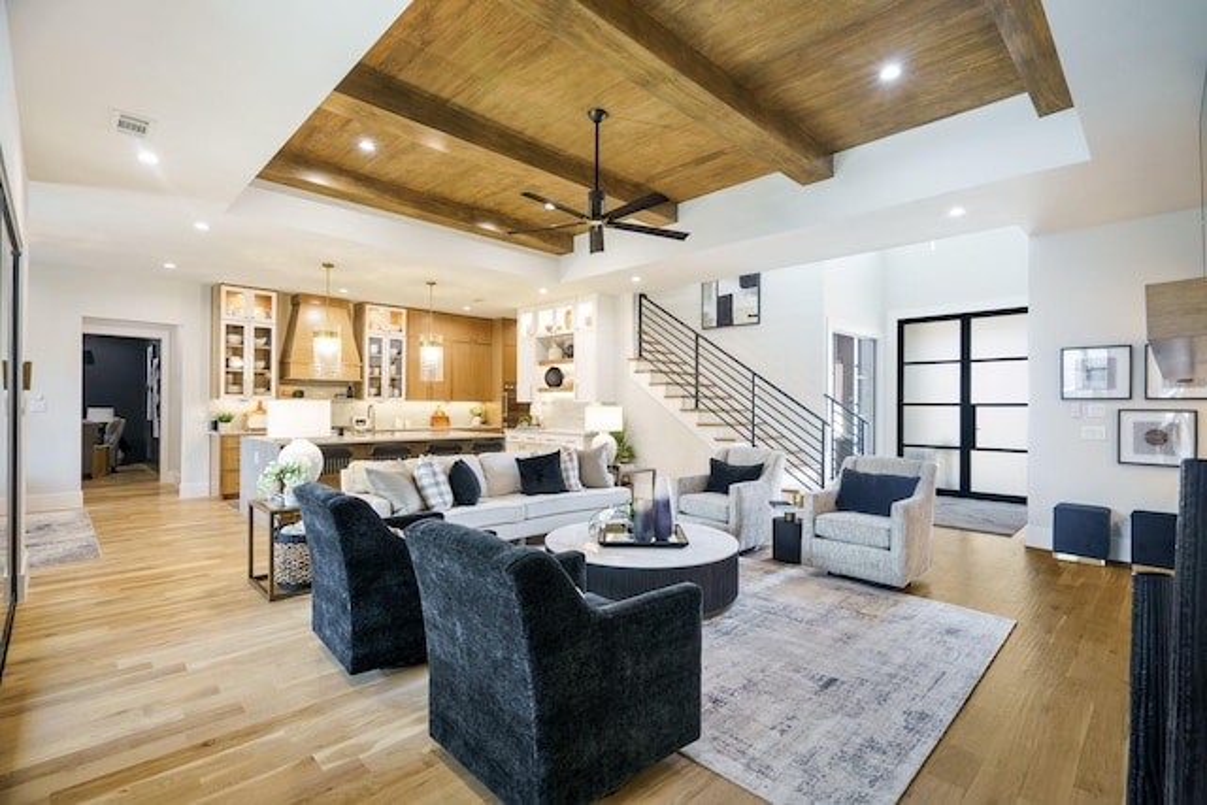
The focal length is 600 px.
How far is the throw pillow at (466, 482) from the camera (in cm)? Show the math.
Edges: (458, 458), (470, 505)
Actual size ≈ 40.5 cm
Size in pixels = sqrt((470 - 458)^2 + (505 - 458)^2) = 49 px
Distance = focal length * actual size / size in pixels = 600 * 40.5 / 49 = 495.9 cm
